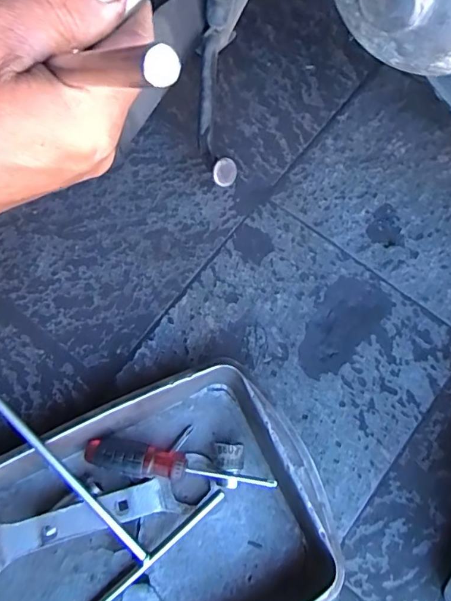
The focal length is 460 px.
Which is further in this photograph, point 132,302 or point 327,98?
point 327,98

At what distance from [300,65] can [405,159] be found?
191 millimetres

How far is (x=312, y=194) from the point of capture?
0.584 m

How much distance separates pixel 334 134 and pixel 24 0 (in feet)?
1.668

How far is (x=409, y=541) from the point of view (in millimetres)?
473

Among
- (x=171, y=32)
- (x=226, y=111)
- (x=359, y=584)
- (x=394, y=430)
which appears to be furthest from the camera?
(x=226, y=111)

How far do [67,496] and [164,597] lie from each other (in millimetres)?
135

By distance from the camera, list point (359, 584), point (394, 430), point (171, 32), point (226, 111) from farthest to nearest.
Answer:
point (226, 111)
point (171, 32)
point (394, 430)
point (359, 584)

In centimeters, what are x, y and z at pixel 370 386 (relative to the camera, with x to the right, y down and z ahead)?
(16.1, 9.6, 51.7)

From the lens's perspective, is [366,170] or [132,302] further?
[366,170]

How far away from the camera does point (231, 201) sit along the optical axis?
0.575 m

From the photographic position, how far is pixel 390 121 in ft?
2.026

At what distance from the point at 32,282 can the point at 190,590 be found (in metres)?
0.369

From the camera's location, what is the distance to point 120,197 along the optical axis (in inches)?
22.39

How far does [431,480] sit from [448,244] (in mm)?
275

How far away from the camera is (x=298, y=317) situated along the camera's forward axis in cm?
53.5

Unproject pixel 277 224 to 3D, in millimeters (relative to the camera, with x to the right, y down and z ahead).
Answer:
(63, -93, 569)

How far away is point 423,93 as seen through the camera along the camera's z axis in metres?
0.628

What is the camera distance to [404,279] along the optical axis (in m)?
0.557

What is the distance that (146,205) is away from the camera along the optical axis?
1.866 feet

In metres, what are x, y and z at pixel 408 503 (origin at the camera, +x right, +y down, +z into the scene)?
(0.190, 0.211, 0.482)

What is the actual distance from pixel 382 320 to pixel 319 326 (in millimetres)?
73

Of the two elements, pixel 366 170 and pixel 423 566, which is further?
pixel 366 170
